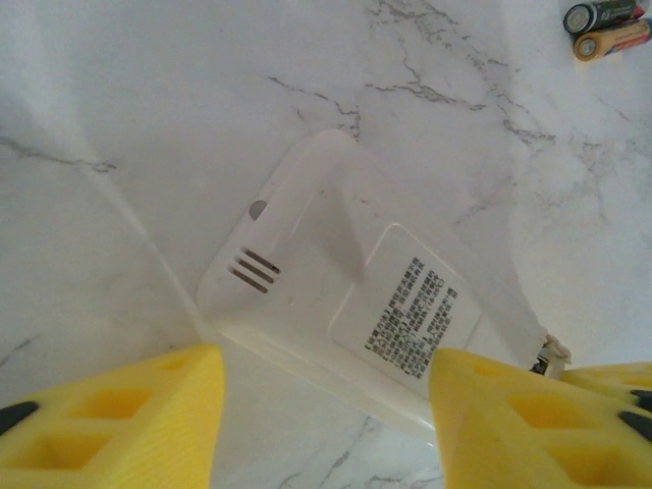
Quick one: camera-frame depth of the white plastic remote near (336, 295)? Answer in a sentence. The white plastic remote near (336, 295) lies at roughly 0.09 meters from the camera.
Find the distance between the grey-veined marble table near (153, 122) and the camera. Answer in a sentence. Relative to the camera, the grey-veined marble table near (153, 122) sits at a depth of 0.08 meters.
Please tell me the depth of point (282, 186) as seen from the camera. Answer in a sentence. The photo places point (282, 186) at a depth of 0.09 meters.
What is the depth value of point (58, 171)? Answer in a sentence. Measured from the camera, point (58, 171) is 0.08 meters away.
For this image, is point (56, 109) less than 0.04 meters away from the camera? no
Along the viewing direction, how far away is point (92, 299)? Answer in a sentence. Relative to the camera, point (92, 299) sits at a depth of 0.08 meters.
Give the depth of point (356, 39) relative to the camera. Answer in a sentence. In this image, the depth of point (356, 39) is roughly 0.11 meters.
